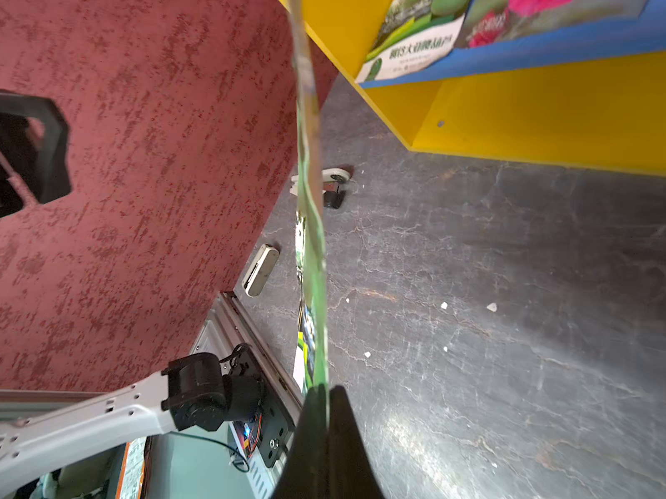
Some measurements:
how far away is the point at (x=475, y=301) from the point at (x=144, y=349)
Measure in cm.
around 71.2 centimetres
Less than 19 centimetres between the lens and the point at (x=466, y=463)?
no
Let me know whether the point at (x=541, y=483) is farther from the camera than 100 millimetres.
yes
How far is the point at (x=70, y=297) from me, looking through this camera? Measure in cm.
around 53.7 centimetres
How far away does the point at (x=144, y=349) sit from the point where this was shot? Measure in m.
around 0.653 metres
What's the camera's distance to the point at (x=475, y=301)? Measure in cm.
around 30.2 centimetres
